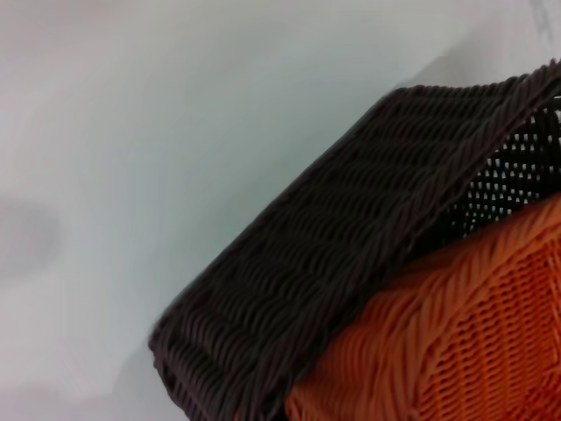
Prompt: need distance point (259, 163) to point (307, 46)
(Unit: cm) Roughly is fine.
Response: 7 centimeters

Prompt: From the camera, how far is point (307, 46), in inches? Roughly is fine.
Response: 11 inches

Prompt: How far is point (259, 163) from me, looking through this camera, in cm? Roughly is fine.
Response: 29 centimeters

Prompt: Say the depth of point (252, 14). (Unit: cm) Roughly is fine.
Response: 26 centimeters

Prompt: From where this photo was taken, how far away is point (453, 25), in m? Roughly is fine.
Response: 0.37 meters

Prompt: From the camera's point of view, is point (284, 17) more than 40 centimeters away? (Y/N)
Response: N

